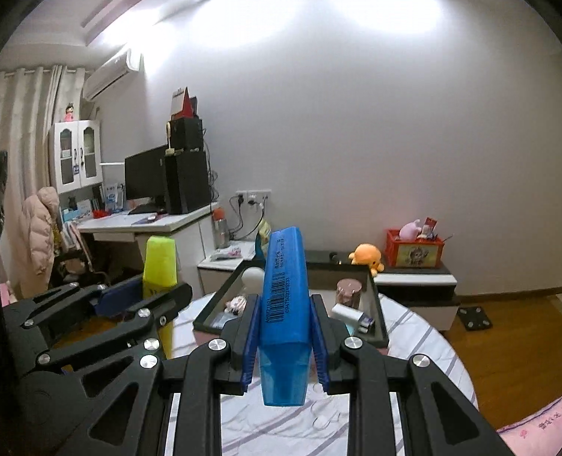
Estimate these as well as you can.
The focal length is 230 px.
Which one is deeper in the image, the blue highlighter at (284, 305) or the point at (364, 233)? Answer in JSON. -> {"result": "point at (364, 233)"}
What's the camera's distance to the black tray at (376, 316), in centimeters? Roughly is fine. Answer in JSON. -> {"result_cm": 31}
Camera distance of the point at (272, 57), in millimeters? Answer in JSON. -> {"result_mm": 1173}
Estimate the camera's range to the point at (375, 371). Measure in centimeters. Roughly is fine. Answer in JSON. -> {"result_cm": 6}
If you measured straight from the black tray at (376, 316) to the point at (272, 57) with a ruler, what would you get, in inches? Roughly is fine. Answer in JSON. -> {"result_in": 60}
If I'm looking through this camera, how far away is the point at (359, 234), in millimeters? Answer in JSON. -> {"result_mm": 1369}
